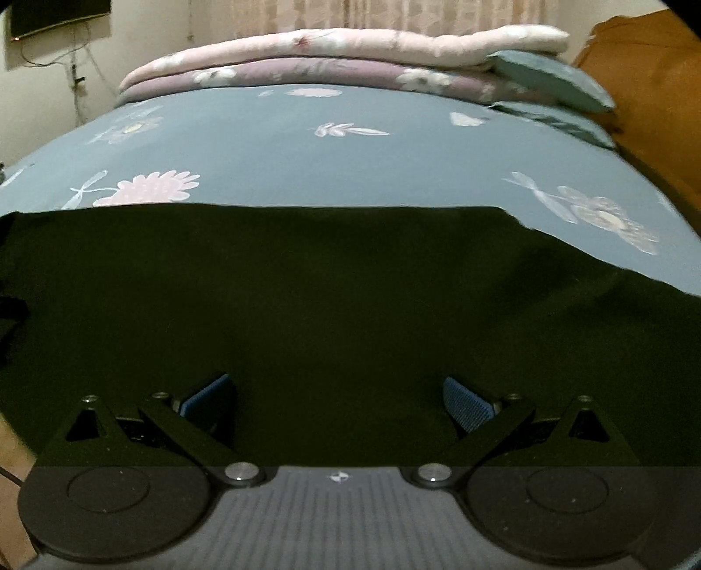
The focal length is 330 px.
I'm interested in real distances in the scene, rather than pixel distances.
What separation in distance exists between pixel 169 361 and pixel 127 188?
0.950 feet

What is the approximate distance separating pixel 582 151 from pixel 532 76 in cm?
30.8

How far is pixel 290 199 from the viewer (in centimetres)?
27.7

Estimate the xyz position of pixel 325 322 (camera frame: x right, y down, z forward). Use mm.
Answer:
(-8, 11, 169)

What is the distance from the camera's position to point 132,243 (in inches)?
8.38

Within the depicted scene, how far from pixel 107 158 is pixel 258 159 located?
325 millimetres

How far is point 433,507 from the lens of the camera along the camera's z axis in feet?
0.15

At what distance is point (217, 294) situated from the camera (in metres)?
0.18

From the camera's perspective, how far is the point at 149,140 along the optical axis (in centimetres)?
46.2

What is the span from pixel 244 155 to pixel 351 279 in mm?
273

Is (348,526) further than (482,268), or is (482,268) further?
(482,268)

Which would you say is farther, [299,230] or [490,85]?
[490,85]

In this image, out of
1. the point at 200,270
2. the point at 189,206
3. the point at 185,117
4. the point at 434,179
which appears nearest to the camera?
the point at 200,270

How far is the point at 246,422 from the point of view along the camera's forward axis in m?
0.13

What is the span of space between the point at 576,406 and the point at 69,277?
310mm

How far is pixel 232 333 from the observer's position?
0.16 metres

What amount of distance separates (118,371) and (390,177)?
0.29m

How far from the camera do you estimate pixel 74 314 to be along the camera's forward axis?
0.552 feet

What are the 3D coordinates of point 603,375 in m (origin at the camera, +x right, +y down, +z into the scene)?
(0.148, 0.042, 0.136)

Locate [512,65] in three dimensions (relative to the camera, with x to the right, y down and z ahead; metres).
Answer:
(0.485, -0.663, 0.646)

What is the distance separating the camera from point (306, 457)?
0.12 meters

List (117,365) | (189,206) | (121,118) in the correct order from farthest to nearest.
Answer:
(121,118), (189,206), (117,365)
